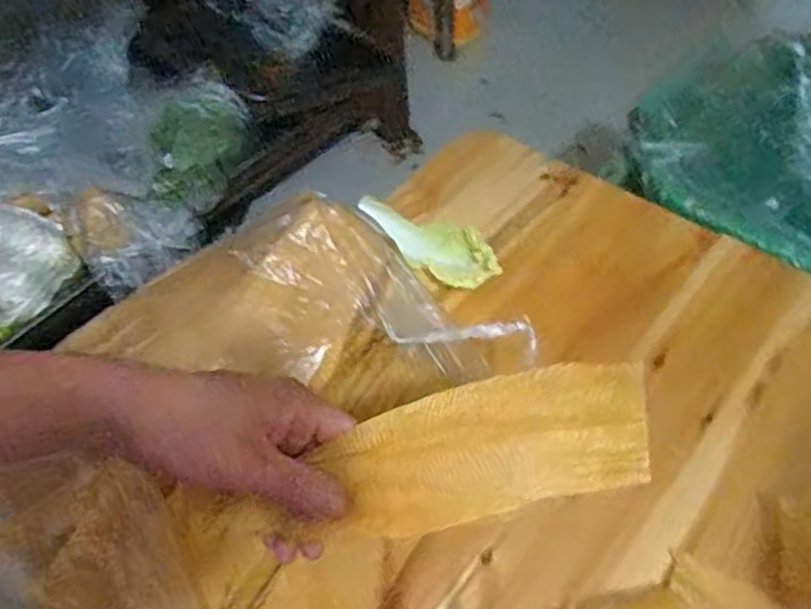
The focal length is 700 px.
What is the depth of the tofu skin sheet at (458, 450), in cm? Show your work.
Opposite edges: (306, 460), (642, 382)
Actual size ≈ 18.8 cm
Size in the image = sqrt((642 - 306)^2 + (460 - 382)^2) = 345 px
Depth = focal length * actual size / size in the image = 700 * 18.8 / 345 = 38.1 cm
